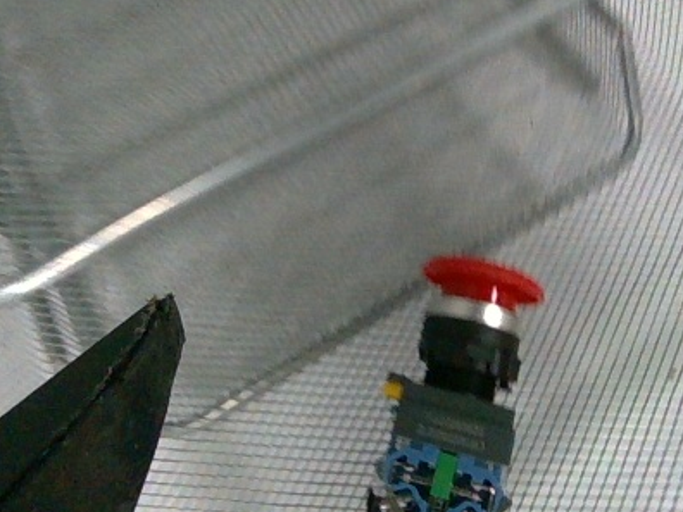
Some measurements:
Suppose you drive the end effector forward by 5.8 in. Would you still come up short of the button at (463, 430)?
No
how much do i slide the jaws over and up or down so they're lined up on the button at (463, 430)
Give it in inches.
Move 0.6 in right and 4.0 in down.
